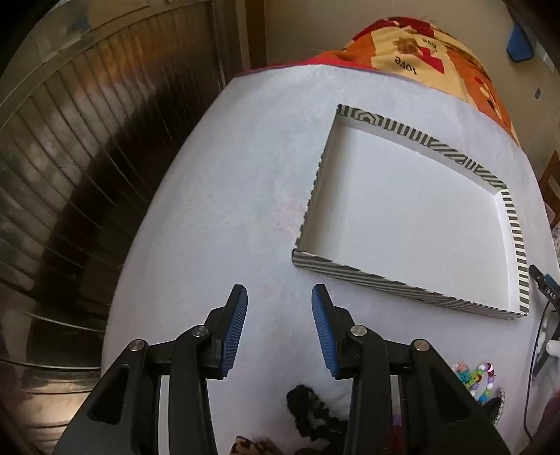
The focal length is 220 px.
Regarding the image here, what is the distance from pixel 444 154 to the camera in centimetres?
22.4

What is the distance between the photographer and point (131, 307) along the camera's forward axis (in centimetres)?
17.2

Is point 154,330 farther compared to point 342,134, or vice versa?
point 342,134

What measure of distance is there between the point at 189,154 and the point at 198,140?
0.086 feet

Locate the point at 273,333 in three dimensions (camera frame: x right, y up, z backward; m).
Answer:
(-0.005, -0.082, -0.166)

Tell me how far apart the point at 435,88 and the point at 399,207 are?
0.284 m

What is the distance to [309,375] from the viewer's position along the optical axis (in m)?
0.150

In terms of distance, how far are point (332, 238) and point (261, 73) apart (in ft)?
1.016

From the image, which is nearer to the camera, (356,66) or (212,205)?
(212,205)

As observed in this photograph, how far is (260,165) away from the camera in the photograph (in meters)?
0.239

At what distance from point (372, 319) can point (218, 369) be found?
15.1 cm

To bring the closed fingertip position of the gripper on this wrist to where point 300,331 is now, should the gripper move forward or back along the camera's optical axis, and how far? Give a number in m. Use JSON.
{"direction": "forward", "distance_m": 0.036}

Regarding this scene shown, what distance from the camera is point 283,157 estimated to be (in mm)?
244

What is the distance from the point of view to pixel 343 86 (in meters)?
0.265

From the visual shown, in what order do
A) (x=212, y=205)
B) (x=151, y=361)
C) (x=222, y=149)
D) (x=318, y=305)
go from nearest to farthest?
(x=151, y=361) < (x=318, y=305) < (x=212, y=205) < (x=222, y=149)

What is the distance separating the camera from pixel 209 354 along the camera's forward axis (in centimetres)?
6.6

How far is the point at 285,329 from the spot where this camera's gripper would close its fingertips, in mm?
58

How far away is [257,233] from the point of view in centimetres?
20.4

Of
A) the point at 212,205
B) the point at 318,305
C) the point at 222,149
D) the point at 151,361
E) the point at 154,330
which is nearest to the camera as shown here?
the point at 151,361

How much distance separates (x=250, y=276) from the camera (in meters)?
0.187

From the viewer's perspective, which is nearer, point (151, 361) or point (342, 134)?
point (151, 361)

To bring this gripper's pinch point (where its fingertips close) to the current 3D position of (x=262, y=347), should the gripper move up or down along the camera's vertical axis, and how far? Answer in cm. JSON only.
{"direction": "down", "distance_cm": 5.9}

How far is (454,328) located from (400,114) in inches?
11.80

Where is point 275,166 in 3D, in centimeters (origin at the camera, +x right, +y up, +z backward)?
(-0.5, 7.8, -23.8)

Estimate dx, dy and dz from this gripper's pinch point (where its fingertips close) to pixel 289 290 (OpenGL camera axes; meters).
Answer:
(0.009, -0.013, -0.051)

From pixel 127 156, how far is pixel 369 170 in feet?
1.149

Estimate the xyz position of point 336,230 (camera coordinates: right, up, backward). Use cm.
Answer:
(5.5, 0.5, -20.4)
